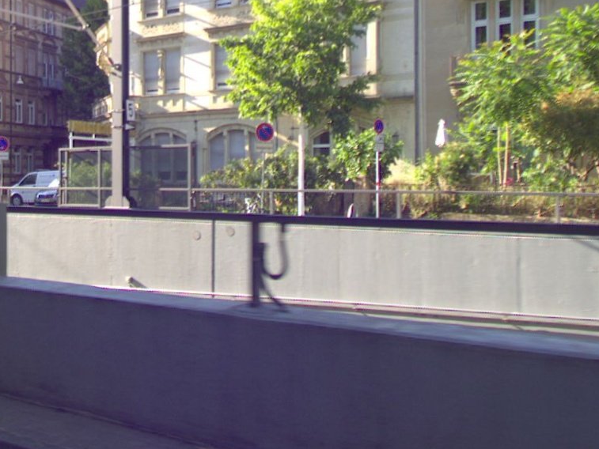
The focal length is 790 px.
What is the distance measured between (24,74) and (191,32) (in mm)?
27495

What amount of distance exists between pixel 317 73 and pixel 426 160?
35.0 ft

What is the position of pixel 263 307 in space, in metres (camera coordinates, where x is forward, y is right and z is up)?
(12.62, -0.59, -1.26)

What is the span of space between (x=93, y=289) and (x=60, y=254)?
100 centimetres

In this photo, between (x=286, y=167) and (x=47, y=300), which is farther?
(x=286, y=167)

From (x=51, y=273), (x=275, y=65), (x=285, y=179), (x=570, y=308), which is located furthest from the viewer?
(x=285, y=179)

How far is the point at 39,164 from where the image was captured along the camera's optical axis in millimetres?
59858

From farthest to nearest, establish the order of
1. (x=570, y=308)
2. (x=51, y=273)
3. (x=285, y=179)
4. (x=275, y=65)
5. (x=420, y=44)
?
(x=420, y=44) → (x=285, y=179) → (x=275, y=65) → (x=51, y=273) → (x=570, y=308)

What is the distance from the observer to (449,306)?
37.7 feet

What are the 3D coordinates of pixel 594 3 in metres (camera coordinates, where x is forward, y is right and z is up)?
(28.62, 9.43, 7.16)

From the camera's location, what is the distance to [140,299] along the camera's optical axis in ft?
45.0

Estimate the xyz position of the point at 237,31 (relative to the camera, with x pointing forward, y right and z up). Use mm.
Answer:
(33929, -2625, 8089)

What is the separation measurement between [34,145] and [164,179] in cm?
4901

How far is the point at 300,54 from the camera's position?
74.0ft

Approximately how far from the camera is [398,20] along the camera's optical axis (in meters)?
31.1

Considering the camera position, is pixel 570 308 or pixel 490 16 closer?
pixel 570 308

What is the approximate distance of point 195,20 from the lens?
34939mm

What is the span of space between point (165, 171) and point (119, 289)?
2204mm

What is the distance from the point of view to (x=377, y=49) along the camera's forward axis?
30981 millimetres

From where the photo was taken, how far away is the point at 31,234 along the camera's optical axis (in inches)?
580

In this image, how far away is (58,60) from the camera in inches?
2451

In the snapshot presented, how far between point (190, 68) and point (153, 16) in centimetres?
341

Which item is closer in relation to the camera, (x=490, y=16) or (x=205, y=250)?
(x=205, y=250)
